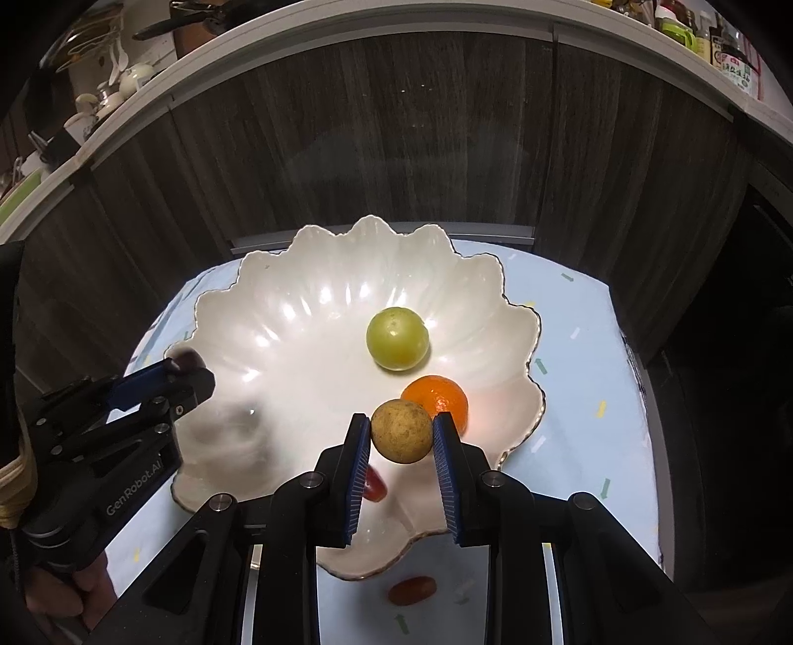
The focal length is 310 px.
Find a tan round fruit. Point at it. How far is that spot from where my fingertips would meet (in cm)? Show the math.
Where the fingertips would meet: pixel (403, 426), depth ≈ 12.9 cm
Tan round fruit: pixel (400, 424), depth ≈ 11.1 cm
Forward = object depth − fingertip depth = 11.1 − 12.9 = -1.8 cm
Right of the fingertips ≈ -0.1 cm
Down from the fingertips ≈ -0.6 cm
Total distance = √(forward² + right² + down²) = √((-1.8)² + (-0.1)² + (-0.6)²) = 1.9 cm
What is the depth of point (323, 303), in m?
0.288
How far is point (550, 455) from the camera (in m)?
0.191
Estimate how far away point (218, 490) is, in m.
0.159
